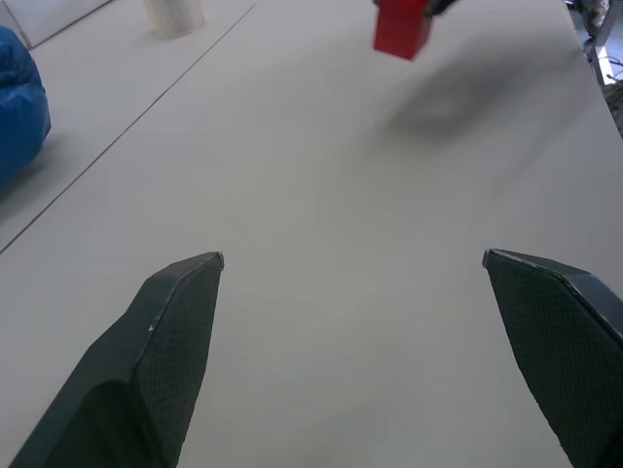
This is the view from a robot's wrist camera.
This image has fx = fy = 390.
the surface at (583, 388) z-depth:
2.6 inches
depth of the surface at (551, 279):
2.9 inches
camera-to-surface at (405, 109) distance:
12.2 inches
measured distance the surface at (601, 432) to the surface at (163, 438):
2.8 inches
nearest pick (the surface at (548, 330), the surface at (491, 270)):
the surface at (548, 330)
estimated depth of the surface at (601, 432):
2.4 inches
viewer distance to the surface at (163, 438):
2.4 inches
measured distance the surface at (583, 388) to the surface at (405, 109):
10.9 inches
